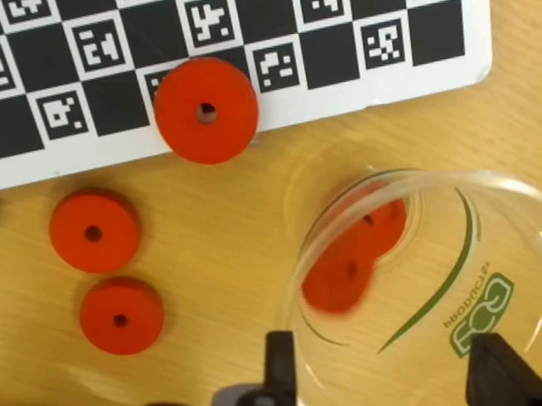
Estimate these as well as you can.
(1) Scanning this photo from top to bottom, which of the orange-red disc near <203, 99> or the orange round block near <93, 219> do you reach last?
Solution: The orange round block
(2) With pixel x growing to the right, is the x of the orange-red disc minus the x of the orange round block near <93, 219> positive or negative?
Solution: Positive
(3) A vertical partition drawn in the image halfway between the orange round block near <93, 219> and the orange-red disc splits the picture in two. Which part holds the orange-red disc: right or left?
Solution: Right
